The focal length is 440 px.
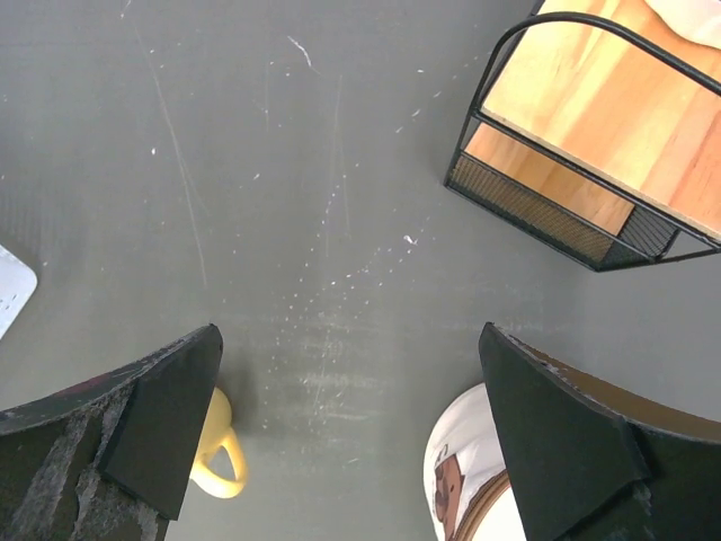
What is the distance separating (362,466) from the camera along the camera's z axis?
401 mm

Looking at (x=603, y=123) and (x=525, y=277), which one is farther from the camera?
(x=525, y=277)

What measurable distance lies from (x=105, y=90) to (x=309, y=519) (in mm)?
473

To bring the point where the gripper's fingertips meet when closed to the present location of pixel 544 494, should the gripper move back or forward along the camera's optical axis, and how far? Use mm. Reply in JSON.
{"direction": "back", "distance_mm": 50}

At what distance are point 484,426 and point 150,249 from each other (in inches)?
13.74

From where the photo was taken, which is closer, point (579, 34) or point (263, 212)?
point (579, 34)

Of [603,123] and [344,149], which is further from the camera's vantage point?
[344,149]

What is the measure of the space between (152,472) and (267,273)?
32.9 cm

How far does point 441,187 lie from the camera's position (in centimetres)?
41.3

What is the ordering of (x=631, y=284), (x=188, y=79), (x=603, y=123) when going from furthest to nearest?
(x=188, y=79), (x=631, y=284), (x=603, y=123)

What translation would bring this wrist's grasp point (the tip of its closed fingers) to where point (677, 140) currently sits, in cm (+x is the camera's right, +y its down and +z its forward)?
(17.4, -9.2, 8.5)

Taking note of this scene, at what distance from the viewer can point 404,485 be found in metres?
0.40

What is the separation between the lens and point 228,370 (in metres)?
0.42

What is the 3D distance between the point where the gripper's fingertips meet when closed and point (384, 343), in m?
0.26

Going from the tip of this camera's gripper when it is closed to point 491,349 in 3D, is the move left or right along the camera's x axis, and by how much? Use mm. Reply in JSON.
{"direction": "right", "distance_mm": 45}

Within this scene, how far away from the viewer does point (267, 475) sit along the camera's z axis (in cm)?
40.8

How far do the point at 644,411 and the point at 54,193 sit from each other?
0.54 meters

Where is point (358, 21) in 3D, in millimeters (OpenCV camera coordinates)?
(-2, -250, 435)

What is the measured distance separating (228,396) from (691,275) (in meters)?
0.43

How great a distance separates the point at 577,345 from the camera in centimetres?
39.0

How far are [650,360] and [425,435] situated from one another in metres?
0.21

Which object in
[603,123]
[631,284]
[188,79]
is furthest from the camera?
[188,79]

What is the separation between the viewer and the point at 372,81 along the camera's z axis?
42.8cm

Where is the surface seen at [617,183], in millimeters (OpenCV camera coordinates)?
(141, -50, 240)

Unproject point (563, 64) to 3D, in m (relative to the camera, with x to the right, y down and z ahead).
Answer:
(0.113, -0.117, 0.243)

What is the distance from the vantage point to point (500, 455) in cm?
26.5

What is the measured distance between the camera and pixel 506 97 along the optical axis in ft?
0.80
